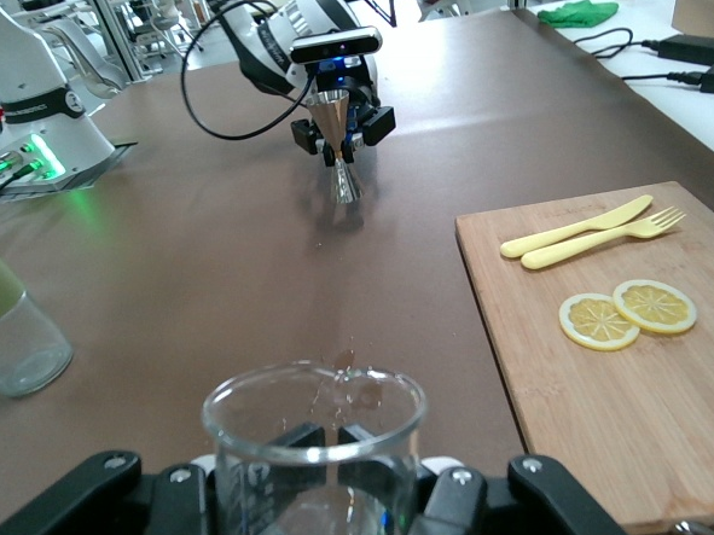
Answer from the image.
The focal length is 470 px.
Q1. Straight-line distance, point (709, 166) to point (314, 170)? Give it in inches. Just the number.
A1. 20.0

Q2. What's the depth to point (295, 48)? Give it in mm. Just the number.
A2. 514

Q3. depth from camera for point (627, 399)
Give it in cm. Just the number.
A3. 30.6

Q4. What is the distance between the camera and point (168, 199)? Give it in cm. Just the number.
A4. 73.3

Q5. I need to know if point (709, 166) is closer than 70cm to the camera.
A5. Yes

